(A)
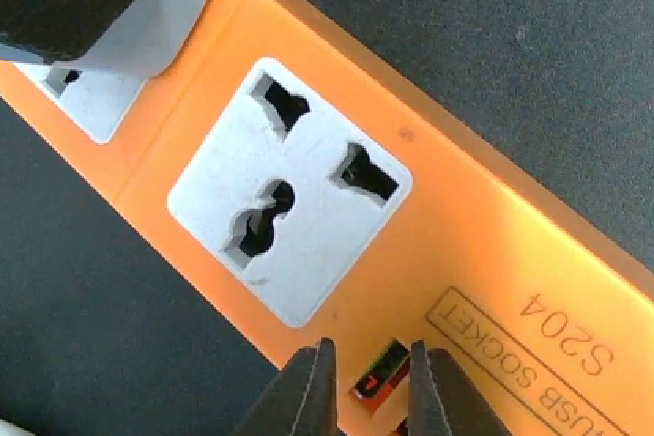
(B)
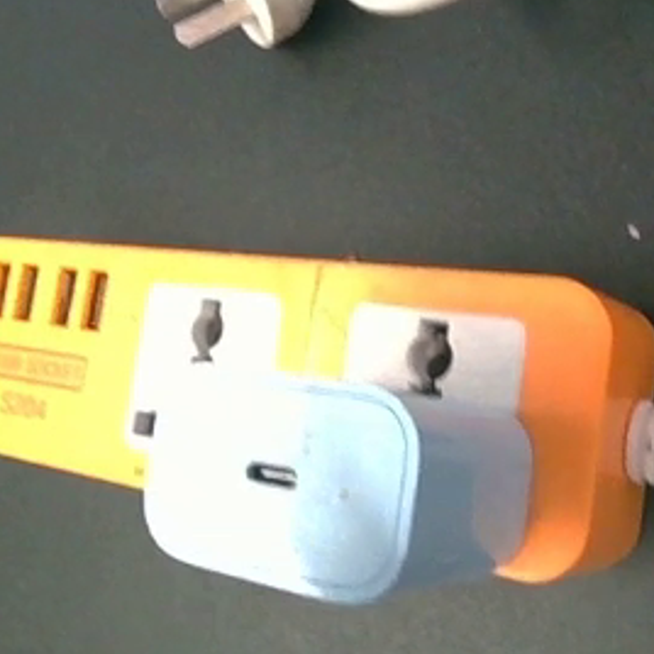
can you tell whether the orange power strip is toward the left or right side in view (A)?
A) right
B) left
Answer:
A
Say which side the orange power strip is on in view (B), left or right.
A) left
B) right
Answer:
A
